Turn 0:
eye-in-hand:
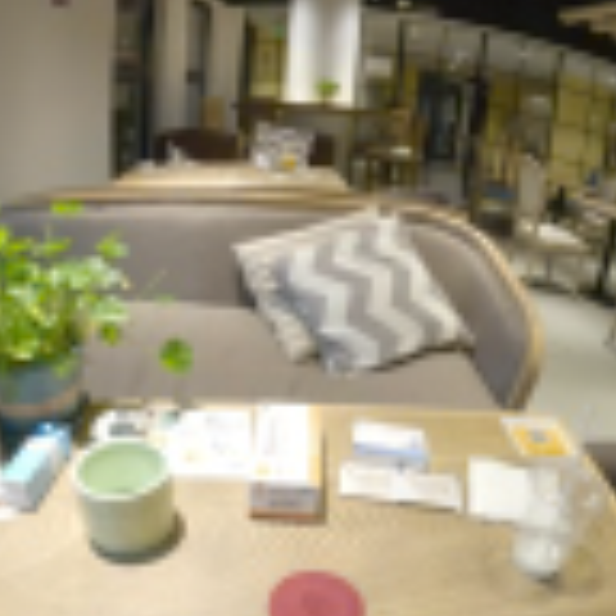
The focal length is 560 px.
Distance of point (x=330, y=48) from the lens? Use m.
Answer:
4.84
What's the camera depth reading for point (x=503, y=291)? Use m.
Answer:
1.39
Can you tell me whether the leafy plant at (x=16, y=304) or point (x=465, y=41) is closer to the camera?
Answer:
leafy plant at (x=16, y=304)
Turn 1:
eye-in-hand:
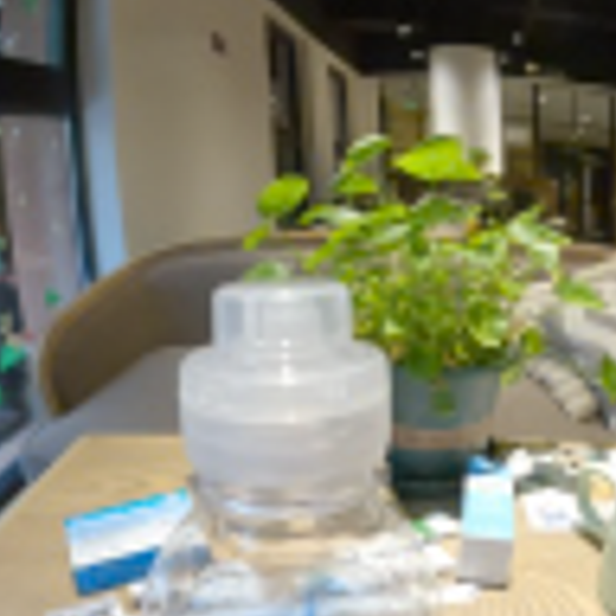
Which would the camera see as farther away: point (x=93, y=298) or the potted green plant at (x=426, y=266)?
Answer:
point (x=93, y=298)
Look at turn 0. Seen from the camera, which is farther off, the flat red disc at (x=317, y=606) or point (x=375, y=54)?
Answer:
point (x=375, y=54)
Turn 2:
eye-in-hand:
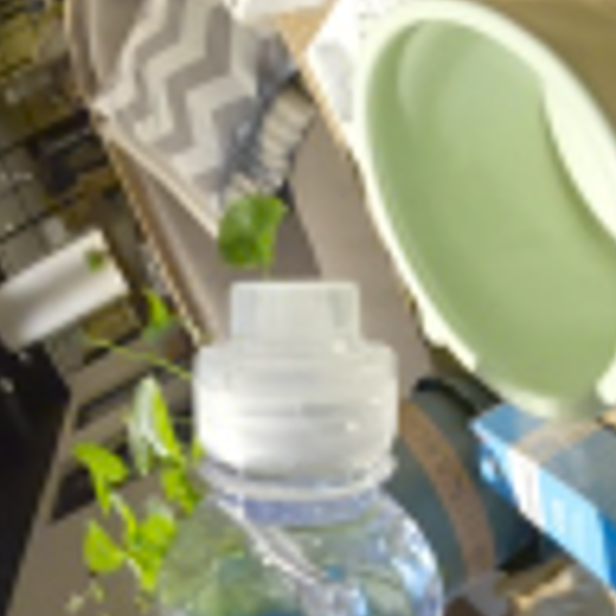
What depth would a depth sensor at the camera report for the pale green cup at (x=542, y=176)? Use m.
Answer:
0.16
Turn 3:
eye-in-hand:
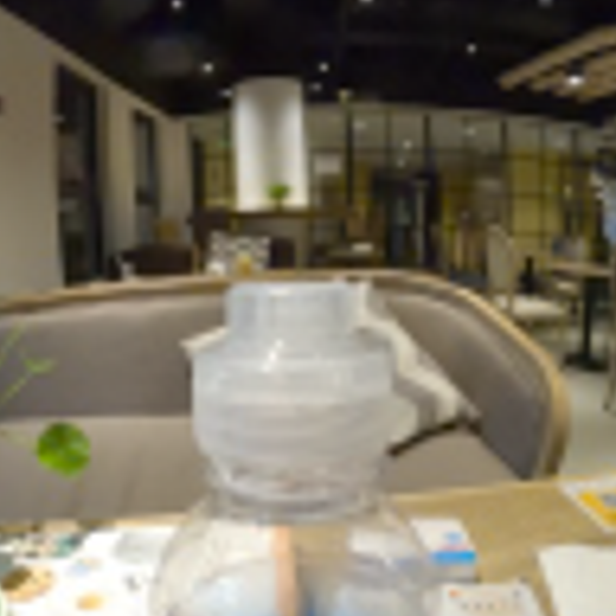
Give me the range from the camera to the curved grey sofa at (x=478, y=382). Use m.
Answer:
1.21
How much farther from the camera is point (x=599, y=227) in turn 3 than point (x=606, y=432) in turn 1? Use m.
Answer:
5.14
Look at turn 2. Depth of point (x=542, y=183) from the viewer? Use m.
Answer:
0.16
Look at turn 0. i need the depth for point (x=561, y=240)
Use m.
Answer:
3.73
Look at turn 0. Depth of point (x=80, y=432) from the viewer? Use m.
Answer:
0.69
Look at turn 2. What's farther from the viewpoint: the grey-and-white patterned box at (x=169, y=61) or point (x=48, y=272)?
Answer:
point (x=48, y=272)
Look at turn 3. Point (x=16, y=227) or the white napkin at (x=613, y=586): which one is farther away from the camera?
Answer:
point (x=16, y=227)
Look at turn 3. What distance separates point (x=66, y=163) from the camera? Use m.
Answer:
3.61
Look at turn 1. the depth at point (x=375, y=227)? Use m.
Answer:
0.41
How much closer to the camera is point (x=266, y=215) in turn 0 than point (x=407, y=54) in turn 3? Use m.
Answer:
3.95
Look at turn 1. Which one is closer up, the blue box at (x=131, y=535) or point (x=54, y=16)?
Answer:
blue box at (x=131, y=535)
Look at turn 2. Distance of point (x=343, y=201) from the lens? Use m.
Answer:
1.00
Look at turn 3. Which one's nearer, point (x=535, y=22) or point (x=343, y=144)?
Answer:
point (x=535, y=22)
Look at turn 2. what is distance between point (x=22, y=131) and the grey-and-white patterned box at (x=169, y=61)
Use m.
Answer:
5.37
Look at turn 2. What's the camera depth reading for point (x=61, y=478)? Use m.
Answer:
4.02
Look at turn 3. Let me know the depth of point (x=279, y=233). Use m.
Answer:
4.67
